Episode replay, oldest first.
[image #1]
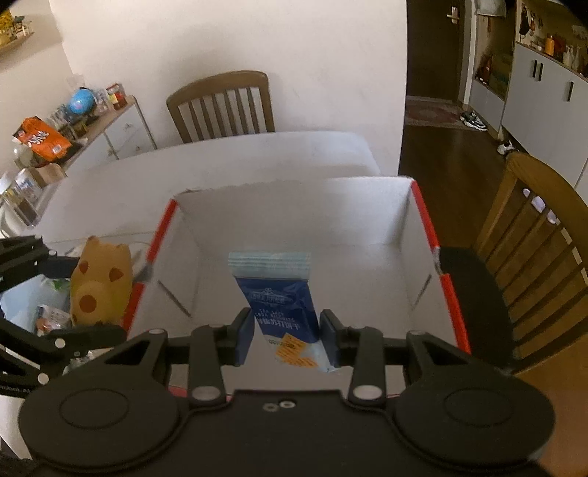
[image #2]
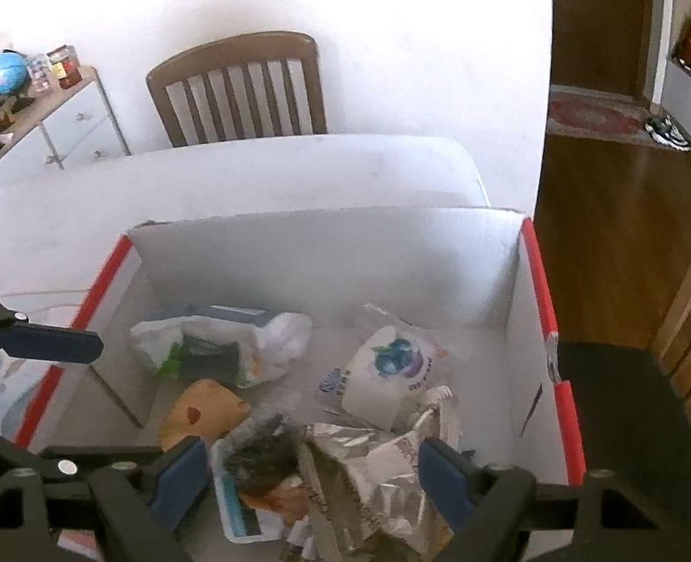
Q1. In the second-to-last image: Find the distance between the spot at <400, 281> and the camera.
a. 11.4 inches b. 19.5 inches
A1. a

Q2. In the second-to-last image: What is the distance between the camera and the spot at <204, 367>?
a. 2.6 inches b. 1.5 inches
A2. a

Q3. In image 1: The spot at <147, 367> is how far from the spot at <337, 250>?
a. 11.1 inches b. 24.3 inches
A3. a

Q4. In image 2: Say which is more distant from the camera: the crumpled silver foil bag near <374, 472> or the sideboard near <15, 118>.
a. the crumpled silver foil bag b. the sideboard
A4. b

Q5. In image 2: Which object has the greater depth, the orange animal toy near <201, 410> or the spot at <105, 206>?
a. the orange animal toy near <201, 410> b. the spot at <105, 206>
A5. b

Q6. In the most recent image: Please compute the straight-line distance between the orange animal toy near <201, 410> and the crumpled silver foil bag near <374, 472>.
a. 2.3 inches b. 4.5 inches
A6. b

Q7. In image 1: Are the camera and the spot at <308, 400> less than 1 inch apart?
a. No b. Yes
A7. a

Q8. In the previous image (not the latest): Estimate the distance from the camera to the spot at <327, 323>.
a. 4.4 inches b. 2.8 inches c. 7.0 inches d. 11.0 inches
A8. a

